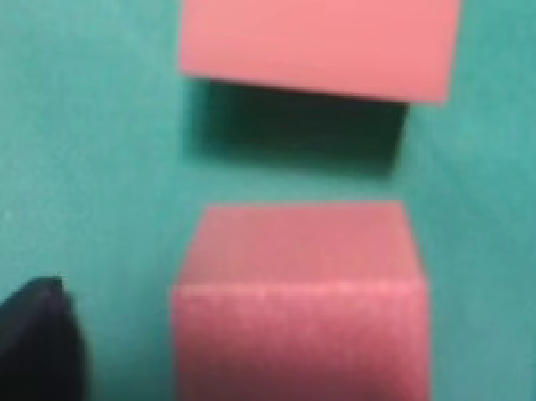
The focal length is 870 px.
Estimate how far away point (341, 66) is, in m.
0.10
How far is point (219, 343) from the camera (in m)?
0.10
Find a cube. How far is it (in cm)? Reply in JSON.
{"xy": [305, 400], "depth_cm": 10.2}
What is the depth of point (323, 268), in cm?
10.5
